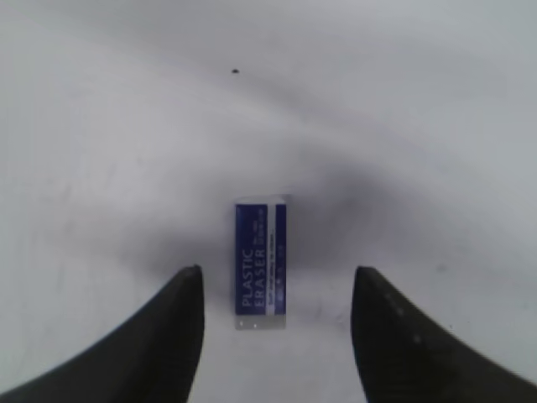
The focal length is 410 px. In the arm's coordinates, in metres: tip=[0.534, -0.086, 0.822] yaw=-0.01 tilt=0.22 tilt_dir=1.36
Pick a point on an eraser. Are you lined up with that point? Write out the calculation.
Eraser: at (262, 260)
Going straight down, the gripper lands at: (271, 266)
Error right in the image ≈ -0.003 m
Error up in the image ≈ 0.003 m
Image right, in the arm's axes = (cos(yaw), sin(yaw)) = (cos(-0.01), sin(-0.01)) = (1.000, -0.010)
Image up, in the arm's axes = (-sin(yaw), cos(yaw)) = (0.010, 1.000)
Move = error right · image right + error up · image up = -0.003 · (1.000, -0.010) + 0.003 · (0.010, 1.000) = (-0.003, 0.003) m
Goal = tip + move = (0.534, -0.086) + (-0.003, 0.003) = (0.531, -0.083) m
Distance to move = √((-0.003)² + 0.003²) = 0.004 m
Lined up (within 0.02 m)? 0.004 < 0.02, so yes
